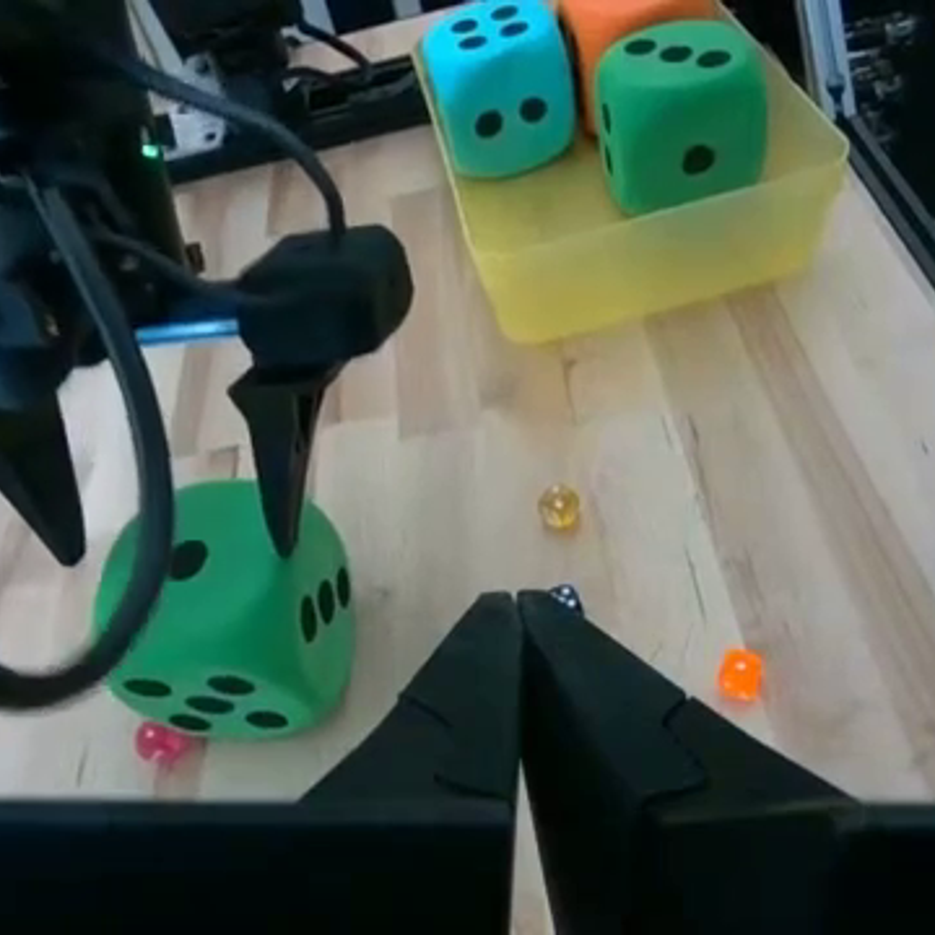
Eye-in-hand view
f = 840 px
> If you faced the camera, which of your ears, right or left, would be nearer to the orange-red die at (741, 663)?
Left
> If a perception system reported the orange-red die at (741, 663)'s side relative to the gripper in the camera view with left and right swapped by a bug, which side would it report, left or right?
Left
